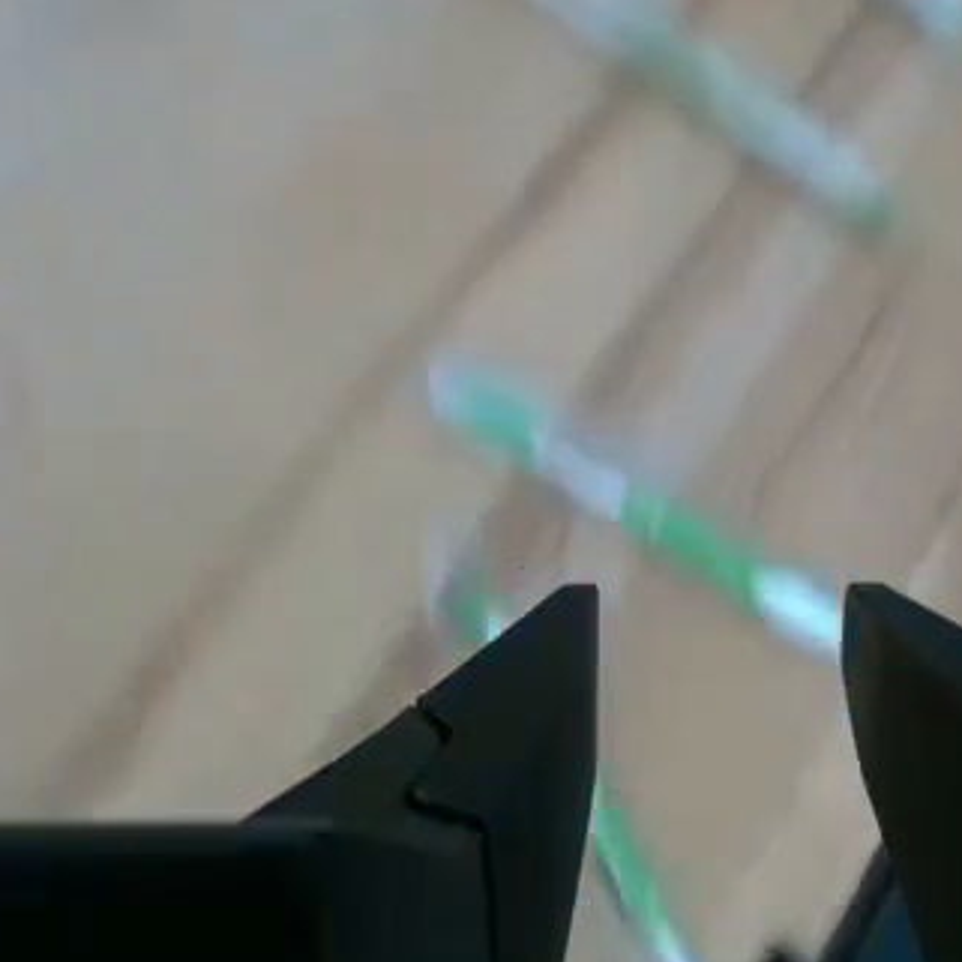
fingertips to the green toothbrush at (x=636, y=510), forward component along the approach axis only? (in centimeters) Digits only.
16.7
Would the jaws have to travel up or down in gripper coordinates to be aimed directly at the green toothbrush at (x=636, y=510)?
down
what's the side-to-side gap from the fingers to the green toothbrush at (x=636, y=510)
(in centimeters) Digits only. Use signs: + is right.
-0.8
